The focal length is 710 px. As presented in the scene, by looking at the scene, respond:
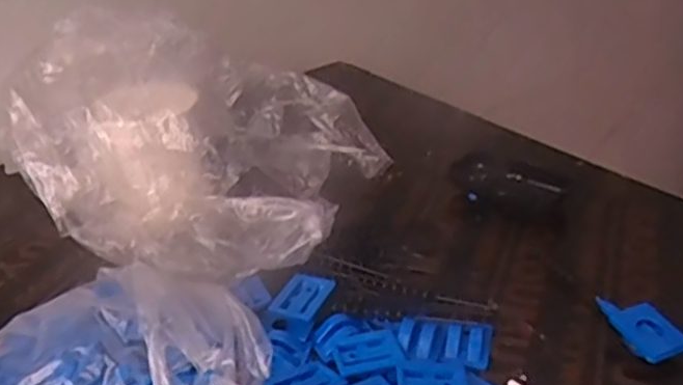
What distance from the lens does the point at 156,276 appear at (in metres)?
0.50

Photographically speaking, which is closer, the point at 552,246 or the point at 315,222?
the point at 315,222

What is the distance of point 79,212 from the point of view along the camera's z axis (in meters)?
0.57

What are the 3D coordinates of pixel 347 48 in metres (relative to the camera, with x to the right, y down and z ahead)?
(0.018, -0.445, 2.192)

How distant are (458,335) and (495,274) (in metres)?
0.09

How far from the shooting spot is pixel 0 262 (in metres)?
0.61

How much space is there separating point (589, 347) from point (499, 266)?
0.339 feet

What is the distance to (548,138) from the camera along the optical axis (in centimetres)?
198.3

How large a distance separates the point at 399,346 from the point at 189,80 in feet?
1.02

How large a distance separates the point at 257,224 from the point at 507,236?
0.732ft

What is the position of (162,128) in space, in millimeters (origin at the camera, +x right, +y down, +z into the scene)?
(-147, -53, 587)

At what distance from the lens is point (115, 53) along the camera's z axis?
2.033 feet

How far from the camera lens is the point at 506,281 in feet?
1.80

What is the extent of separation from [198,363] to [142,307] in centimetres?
5.1

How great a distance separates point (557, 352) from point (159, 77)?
0.39m

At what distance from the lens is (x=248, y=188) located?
0.63 meters

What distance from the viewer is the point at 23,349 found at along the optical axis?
0.45 m

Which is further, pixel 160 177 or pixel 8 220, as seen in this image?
pixel 8 220

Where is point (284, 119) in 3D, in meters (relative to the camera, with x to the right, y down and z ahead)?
(-0.053, -0.068, 0.669)

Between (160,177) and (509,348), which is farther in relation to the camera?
(160,177)

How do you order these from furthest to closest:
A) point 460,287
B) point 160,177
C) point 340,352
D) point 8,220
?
point 8,220 → point 160,177 → point 460,287 → point 340,352

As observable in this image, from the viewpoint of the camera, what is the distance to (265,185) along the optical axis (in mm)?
634

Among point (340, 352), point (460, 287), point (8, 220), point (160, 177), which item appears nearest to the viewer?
point (340, 352)
